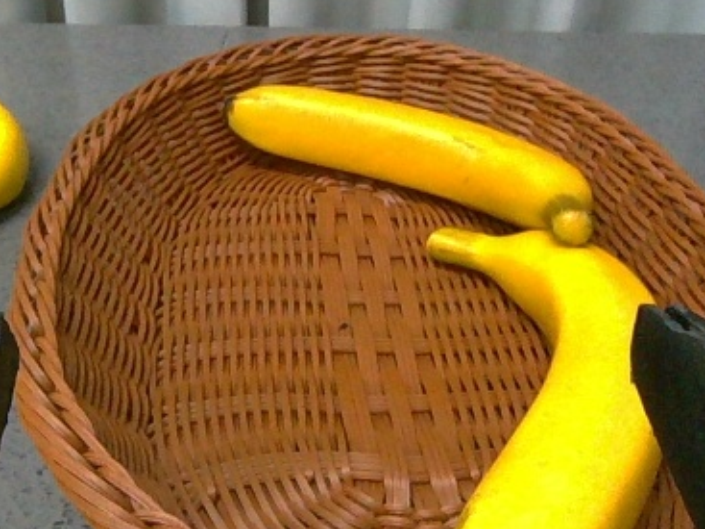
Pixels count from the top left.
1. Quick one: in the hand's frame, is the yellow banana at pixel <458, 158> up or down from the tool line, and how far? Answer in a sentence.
Move the gripper 109 mm down.
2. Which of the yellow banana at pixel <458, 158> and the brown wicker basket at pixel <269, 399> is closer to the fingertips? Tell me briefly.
Should be the brown wicker basket.
